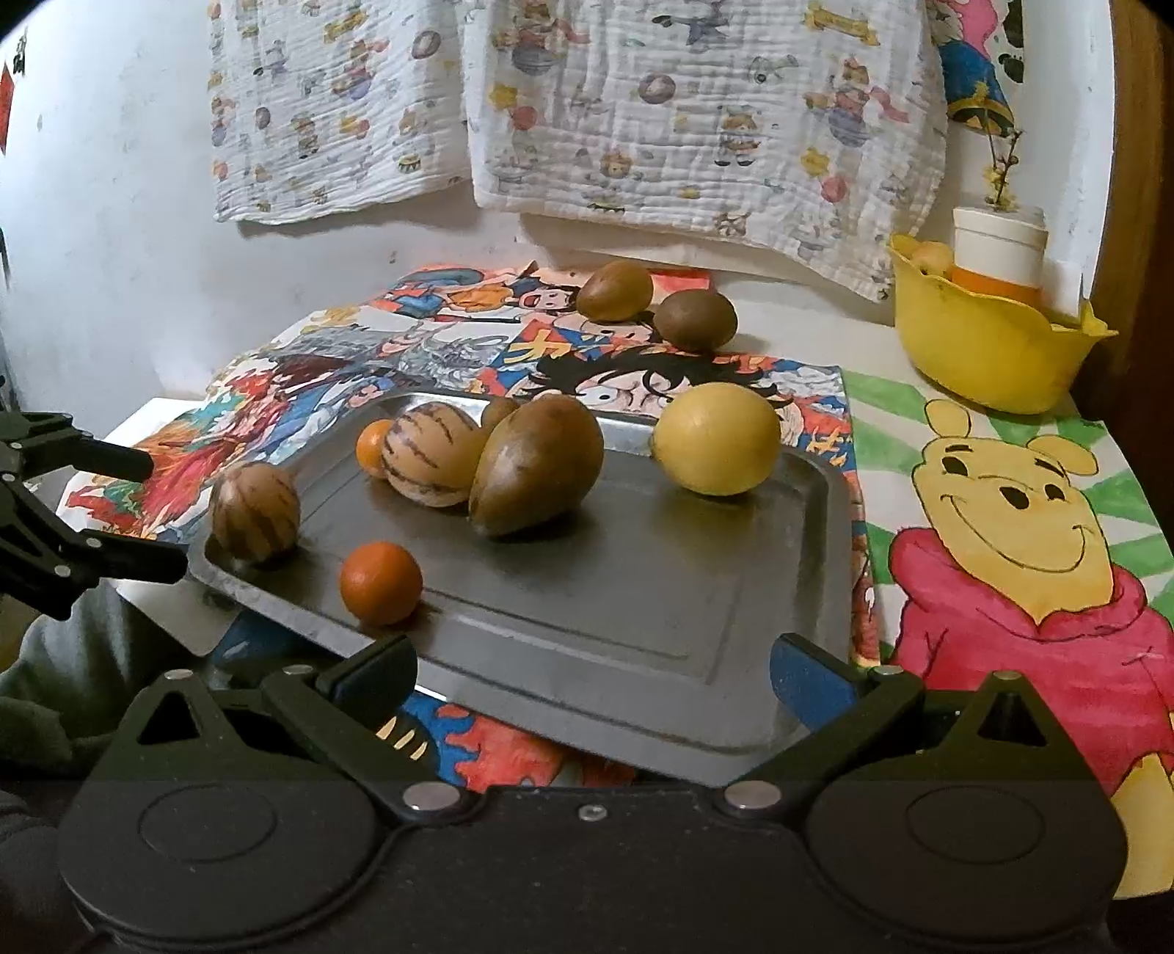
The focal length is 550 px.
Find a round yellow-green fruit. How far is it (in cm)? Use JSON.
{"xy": [715, 439], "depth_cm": 24.5}
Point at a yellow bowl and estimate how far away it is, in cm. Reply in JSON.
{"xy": [1009, 356], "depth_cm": 29.4}
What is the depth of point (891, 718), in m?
0.068
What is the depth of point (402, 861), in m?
0.043
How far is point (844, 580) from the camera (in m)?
0.196
